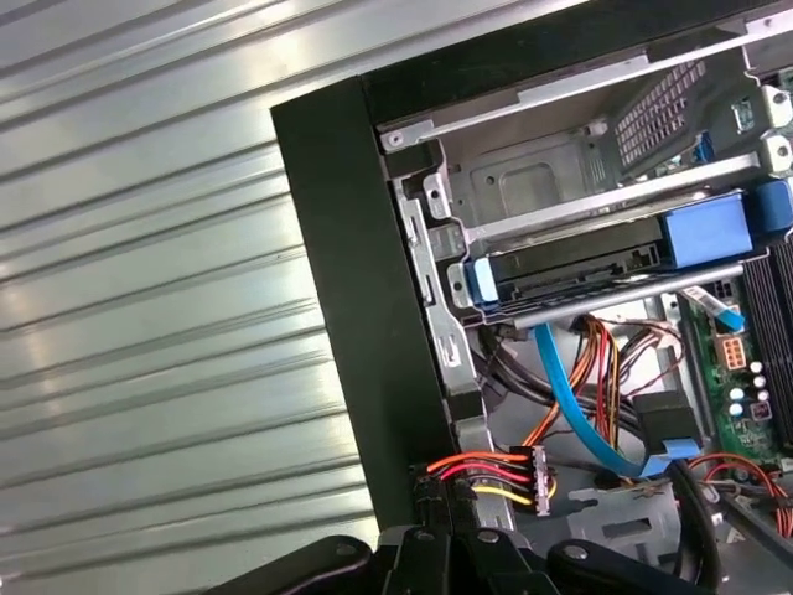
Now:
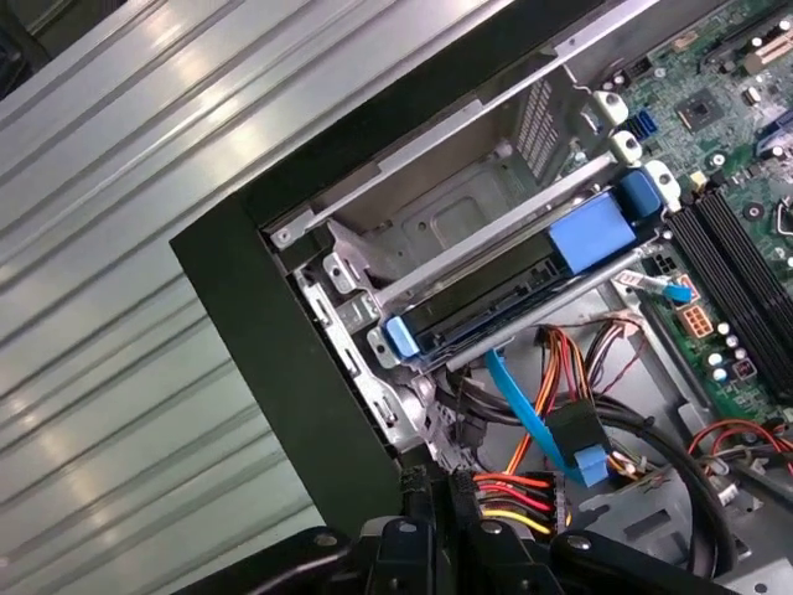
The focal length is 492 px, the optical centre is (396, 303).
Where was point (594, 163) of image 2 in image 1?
[730, 161]
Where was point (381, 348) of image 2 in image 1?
[458, 286]
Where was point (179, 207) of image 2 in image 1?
[243, 86]
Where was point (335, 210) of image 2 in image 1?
[454, 128]
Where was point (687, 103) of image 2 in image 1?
out of view
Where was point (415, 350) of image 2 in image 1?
[495, 297]
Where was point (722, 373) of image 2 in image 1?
[739, 409]
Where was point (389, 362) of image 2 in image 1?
[463, 302]
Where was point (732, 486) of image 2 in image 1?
[719, 515]
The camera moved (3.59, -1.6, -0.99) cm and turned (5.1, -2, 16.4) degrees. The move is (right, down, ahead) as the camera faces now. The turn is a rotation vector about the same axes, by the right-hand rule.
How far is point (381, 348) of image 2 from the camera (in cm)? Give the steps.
Same point in image 1: (458, 286)
Lens distortion: small
Corrected for the turn = (458, 286) rotated by (-5.1, 2, -16.4) degrees = (474, 310)
Parallax in x = 474 − 381 = 93 px
Pixels from centre = 474 − 396 = 78 px
Depth = (focal length × move right − pixels from centre × move ahead) / parallax = (492 × 3.59 − 78 × (-0.99)) / 93 = (1766.28 − (-77.22)) / 93 = 1843.5 / 93 = 19.8 cm
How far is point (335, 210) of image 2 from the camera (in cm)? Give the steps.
Same point in image 1: (454, 128)
Lens distortion: small
Corrected for the turn = (454, 128) rotated by (-5.1, 2, -16.4) degrees = (425, 164)
Parallax in x = 425 − 335 = 90 px
Pixels from centre = 425 − 396 = 29 px
Depth = (focal length × move right − pixels from centre × move ahead) / parallax = (492 × 3.59 − 29 × (-0.99)) / 90 = (1766.28 − (-28.71)) / 90 = 1794.99 / 90 = 19.9 cm
